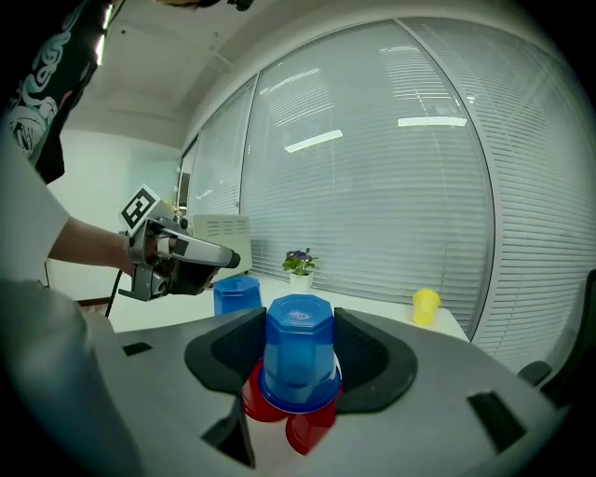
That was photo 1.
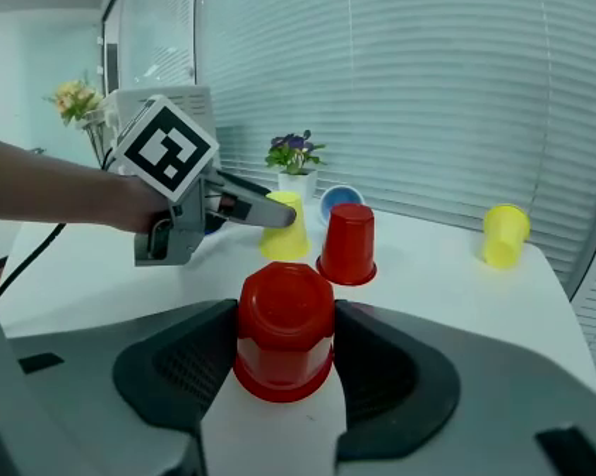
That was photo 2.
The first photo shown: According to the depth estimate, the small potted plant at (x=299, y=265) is 0.447 metres from the camera.
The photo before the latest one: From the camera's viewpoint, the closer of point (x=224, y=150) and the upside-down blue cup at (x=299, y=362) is the upside-down blue cup at (x=299, y=362).
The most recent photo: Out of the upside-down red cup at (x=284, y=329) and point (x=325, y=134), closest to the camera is the upside-down red cup at (x=284, y=329).
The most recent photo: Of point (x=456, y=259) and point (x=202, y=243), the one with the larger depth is point (x=202, y=243).
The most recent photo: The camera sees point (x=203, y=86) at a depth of 0.430 metres.
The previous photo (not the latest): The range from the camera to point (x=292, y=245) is 0.588 metres.
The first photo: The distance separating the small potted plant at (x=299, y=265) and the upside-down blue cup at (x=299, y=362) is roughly 0.373 metres.
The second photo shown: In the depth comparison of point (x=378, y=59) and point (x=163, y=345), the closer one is point (x=163, y=345).
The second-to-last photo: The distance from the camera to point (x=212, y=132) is 1.092 metres.
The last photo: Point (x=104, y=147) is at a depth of 0.454 metres.
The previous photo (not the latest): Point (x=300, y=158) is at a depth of 0.556 metres.
